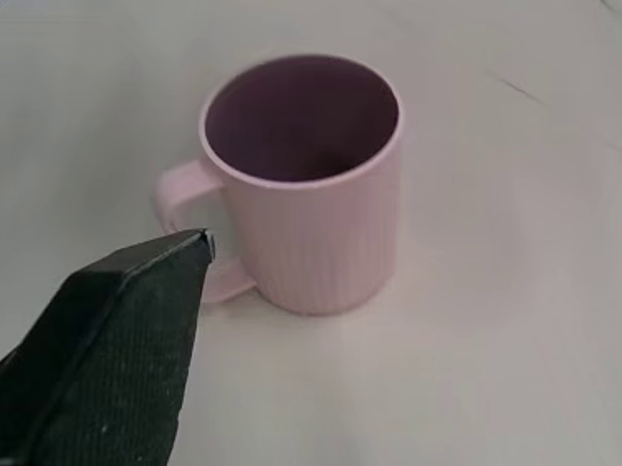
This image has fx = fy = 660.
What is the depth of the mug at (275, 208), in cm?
29.1
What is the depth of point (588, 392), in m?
0.28
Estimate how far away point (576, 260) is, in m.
0.33
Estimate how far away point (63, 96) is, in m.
0.40
